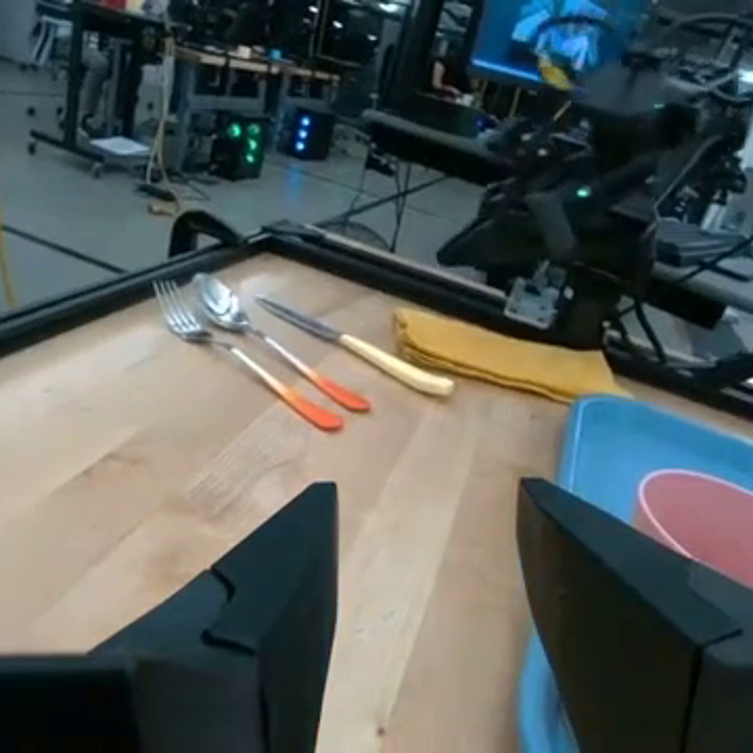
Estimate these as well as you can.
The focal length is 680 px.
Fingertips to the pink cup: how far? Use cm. Approximately 23.0 cm
